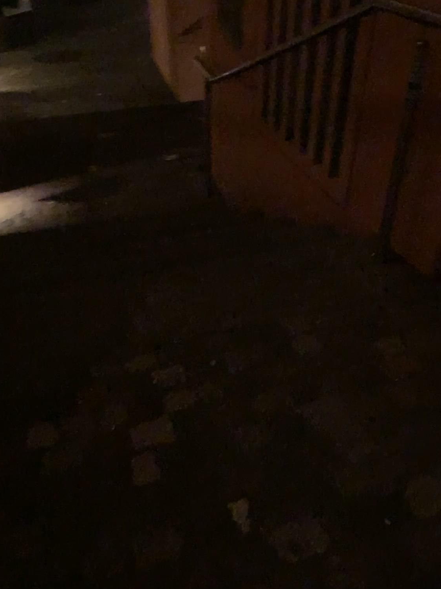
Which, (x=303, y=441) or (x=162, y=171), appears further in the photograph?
(x=162, y=171)

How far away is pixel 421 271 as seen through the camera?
7.16ft

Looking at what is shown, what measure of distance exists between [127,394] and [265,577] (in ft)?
2.17

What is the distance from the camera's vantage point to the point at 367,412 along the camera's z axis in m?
1.68

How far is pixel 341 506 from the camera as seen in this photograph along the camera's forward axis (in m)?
1.44

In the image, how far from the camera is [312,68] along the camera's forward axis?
2.50m

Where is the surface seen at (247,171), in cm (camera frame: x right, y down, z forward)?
(15, -68, 344)

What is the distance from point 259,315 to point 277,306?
8 centimetres

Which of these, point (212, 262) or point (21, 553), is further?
point (212, 262)

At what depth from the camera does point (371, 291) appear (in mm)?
2143

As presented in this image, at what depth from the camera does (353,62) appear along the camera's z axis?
7.45 ft

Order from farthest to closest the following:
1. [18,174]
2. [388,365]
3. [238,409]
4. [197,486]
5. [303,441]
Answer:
1. [18,174]
2. [388,365]
3. [238,409]
4. [303,441]
5. [197,486]

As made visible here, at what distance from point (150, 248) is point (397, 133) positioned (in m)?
1.13

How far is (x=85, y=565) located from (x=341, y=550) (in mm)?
541

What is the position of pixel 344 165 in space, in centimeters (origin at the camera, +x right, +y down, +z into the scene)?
(50, -52, 249)

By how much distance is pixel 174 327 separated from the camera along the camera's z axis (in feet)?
6.62

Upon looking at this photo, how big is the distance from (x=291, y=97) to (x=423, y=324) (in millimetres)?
1353

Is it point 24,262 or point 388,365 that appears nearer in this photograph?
point 388,365

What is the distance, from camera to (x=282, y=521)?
1413mm

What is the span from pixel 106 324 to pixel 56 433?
1.52 ft

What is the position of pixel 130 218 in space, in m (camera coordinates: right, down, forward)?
(-0.53, -0.45, 3.71)

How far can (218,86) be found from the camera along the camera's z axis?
3274 mm

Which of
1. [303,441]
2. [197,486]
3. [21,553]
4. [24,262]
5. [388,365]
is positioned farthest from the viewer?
[24,262]
